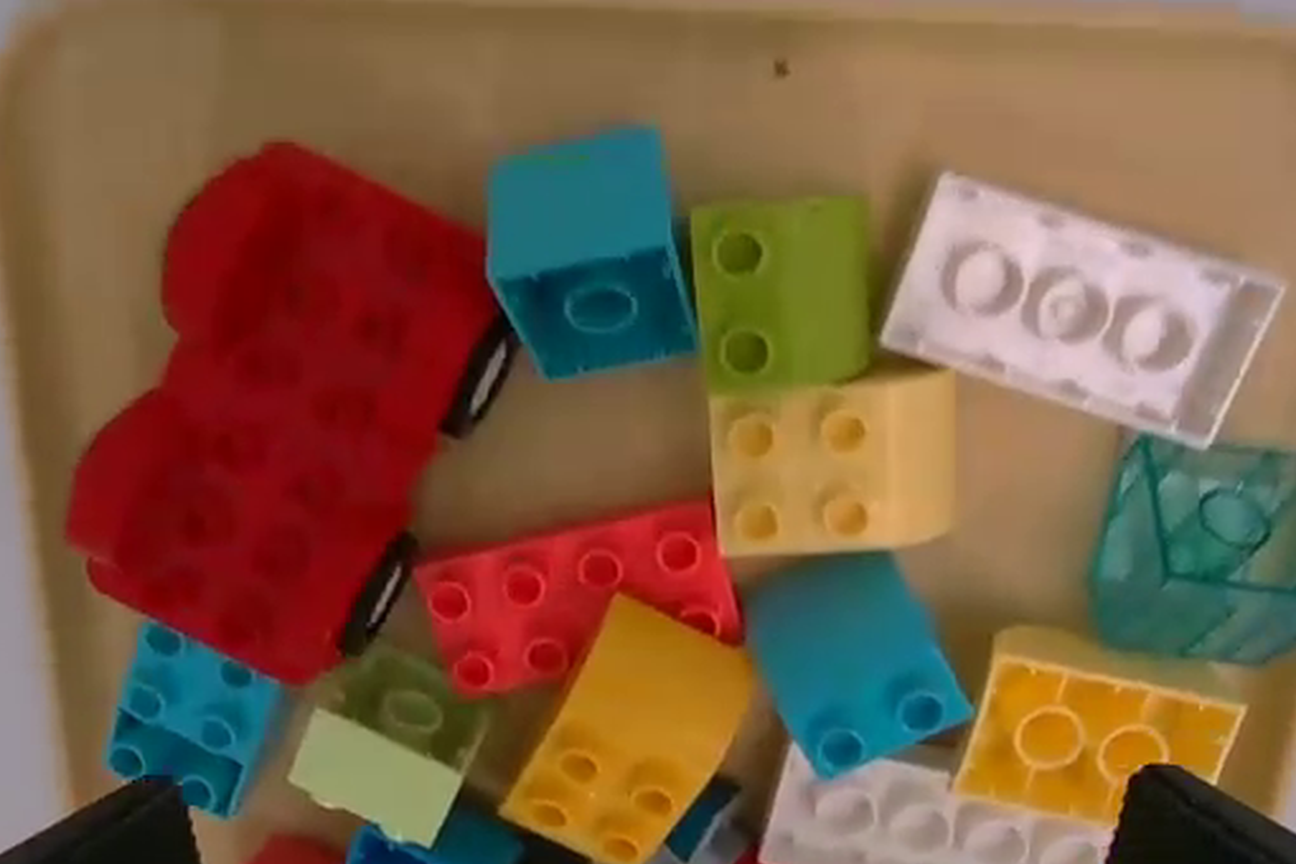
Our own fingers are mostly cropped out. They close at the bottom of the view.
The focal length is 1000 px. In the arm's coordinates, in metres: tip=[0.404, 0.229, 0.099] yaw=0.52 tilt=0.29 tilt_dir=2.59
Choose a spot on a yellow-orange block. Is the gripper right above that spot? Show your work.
Yellow-orange block: at (634, 725)
Where the gripper would land: (728, 549)
Gap right in the picture: about -0.017 m
Gap up in the picture: about -0.034 m
Picture right, in the arm's axes = (cos(yaw), sin(yaw)) = (cos(0.52), sin(0.52)) = (0.868, 0.497)
Picture up, in the arm's axes = (-sin(yaw), cos(yaw)) = (-0.497, 0.868)
Move = gap right * picture right + gap up * picture up = -0.017 * (0.868, 0.497) + (-0.034) * (-0.497, 0.868) = (0.002, -0.038) m
Goal = tip + move = (0.404, 0.229) + (0.002, -0.038) = (0.406, 0.191) m
Length of the move = sqrt(0.002^2 + (-0.038)^2) = 0.038 m
Lined up (within 0.02 m)? 0.038 >= 0.02, so no
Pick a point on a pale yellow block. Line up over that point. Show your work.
Pale yellow block: at (834, 463)
Where the gripper would land: (728, 549)
Gap right in the picture: about 0.019 m
Gap up in the picture: about 0.017 m
Picture right, in the arm's axes = (cos(yaw), sin(yaw)) = (cos(0.52), sin(0.52)) = (0.868, 0.497)
Picture up, in the arm's axes = (-sin(yaw), cos(yaw)) = (-0.497, 0.868)
Move = gap right * picture right + gap up * picture up = 0.019 * (0.868, 0.497) + 0.017 * (-0.497, 0.868) = (0.008, 0.024) m
Goal = tip + move = (0.404, 0.229) + (0.008, 0.024) = (0.412, 0.253) m
Length of the move = sqrt(0.008^2 + 0.024^2) = 0.025 m
Lined up already (within 0.02 m)? 0.025 >= 0.02, so no
